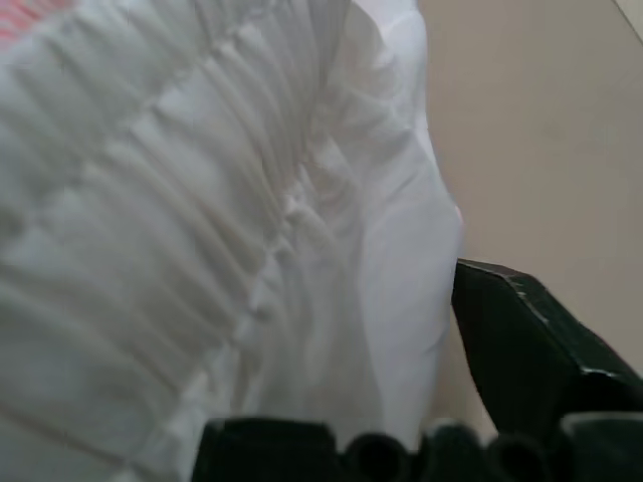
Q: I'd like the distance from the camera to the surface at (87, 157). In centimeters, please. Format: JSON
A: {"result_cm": 9.3}
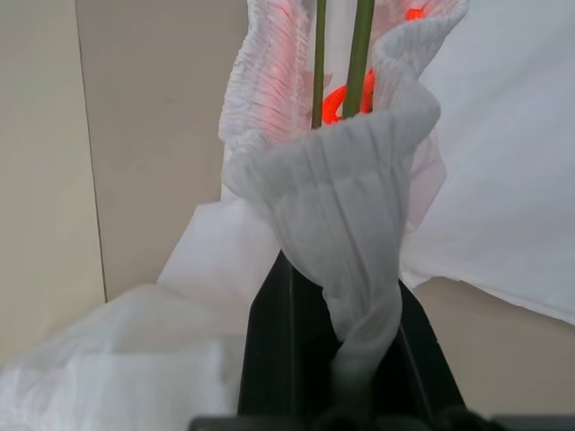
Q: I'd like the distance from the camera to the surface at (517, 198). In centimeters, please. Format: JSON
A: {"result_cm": 18.3}
